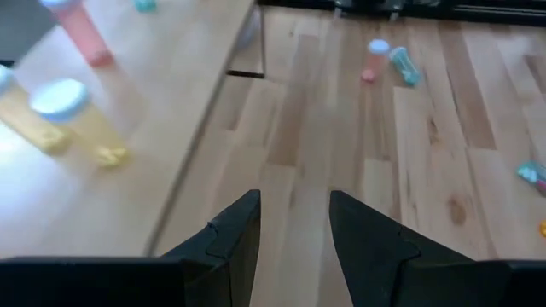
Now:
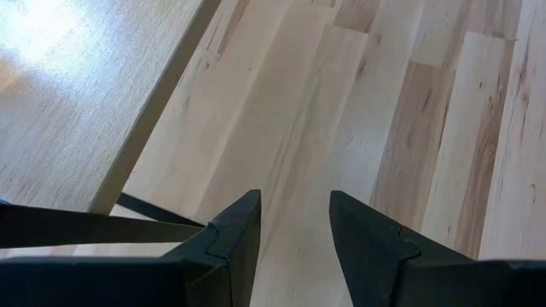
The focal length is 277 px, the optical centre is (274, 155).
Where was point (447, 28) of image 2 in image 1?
[351, 157]
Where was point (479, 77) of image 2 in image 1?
[380, 193]
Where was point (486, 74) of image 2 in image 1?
[385, 191]
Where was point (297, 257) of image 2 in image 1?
out of view
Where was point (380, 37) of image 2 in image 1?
[303, 169]
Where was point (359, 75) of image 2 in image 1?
[292, 203]
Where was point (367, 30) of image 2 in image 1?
[293, 165]
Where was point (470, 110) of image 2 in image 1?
hidden
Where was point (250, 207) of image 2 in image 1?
on the gripper
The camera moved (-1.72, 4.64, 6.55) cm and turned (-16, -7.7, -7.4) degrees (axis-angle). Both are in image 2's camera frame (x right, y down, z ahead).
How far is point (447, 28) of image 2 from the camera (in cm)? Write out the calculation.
In image 1: (351, 157)
Lens distortion: small
Corrected for the turn = (351, 157) rotated by (16, 7.7, 7.4) degrees = (401, 90)
Shift in y = 90 − 28 = 62 px
Pixels from centre = 90 − 155 = -65 px
Depth = (focal length × move down − pixels from centre × move ahead) ÷ shift = (277 × 4.64 − (-65) × 6.55) ÷ 62 = (1285.28 − (-425.75)) ÷ 62 = 1711.03 ÷ 62 = 27.6 cm
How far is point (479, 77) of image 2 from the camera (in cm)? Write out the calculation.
In image 1: (380, 193)
Lens distortion: small
Corrected for the turn = (380, 193) rotated by (16, 7.7, 7.4) degrees = (423, 132)
Shift in x = 423 − 479 = -56 px
Pixels from centre = 423 − 274 = 149 px
Depth = (focal length × move right − pixels from centre × move ahead) ÷ shift = (277 × (-1.72) − 149 × 6.55) ÷ (-56) = (-476.44 − 975.95) ÷ (-56) = -1452.39 ÷ (-56) = 25.9 cm
